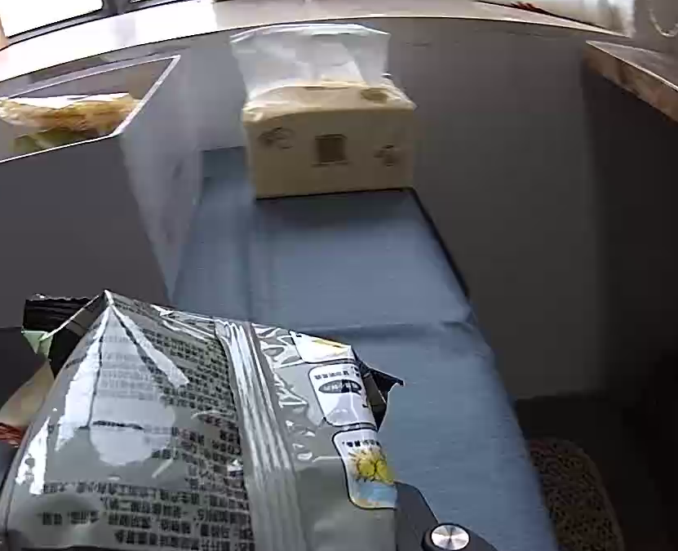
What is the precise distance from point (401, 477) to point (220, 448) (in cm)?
15.2

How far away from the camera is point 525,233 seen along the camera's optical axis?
0.624 m

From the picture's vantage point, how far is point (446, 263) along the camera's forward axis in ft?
1.132

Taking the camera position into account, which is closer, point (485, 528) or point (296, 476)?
point (296, 476)

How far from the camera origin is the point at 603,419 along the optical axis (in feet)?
2.963

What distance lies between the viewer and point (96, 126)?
0.901 ft

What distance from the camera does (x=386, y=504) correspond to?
8.3 centimetres

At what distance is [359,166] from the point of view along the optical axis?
0.403m

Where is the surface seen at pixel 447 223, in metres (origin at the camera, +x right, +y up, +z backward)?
(0.134, 0.064, -0.602)

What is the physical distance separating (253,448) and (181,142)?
1.114 ft

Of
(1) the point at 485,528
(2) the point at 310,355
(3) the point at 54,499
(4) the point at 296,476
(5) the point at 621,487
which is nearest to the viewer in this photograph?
(3) the point at 54,499

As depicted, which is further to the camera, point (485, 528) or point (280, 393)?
point (485, 528)

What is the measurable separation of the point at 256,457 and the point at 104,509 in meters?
0.028

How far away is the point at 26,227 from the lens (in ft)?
0.810

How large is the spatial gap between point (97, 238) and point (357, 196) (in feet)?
0.728

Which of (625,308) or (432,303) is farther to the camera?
(625,308)

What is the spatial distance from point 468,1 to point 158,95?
0.513m

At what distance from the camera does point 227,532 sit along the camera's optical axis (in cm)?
6.8

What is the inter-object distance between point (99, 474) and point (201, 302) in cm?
25.1

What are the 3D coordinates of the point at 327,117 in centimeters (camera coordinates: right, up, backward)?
(-0.5, 12.2, -37.6)

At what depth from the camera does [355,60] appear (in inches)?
15.12

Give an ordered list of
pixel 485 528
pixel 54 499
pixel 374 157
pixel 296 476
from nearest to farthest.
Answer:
pixel 54 499 → pixel 296 476 → pixel 485 528 → pixel 374 157

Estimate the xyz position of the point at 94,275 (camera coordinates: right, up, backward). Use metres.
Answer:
(-0.145, 0.001, -0.274)
